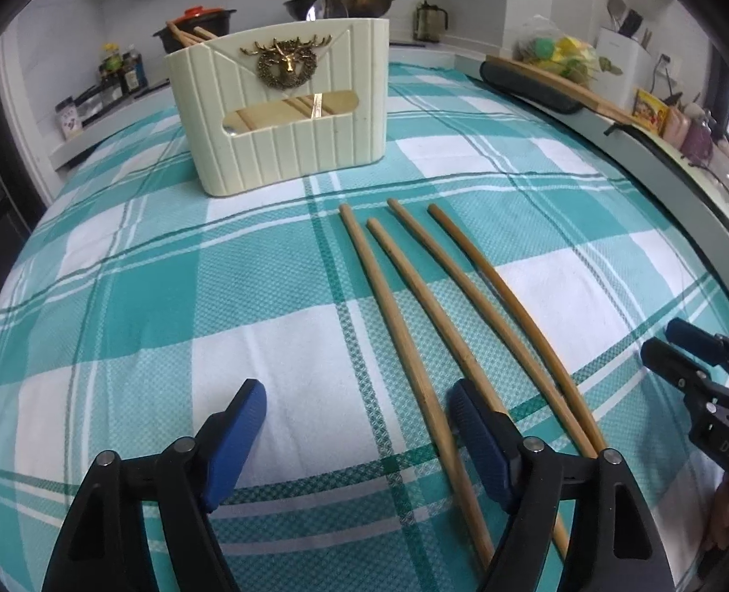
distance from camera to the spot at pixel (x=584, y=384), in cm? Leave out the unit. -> 11
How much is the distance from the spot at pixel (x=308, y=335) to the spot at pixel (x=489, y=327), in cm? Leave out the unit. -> 8
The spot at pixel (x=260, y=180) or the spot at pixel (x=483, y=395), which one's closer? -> spot at pixel (x=483, y=395)
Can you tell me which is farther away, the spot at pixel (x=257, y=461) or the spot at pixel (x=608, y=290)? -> spot at pixel (x=608, y=290)
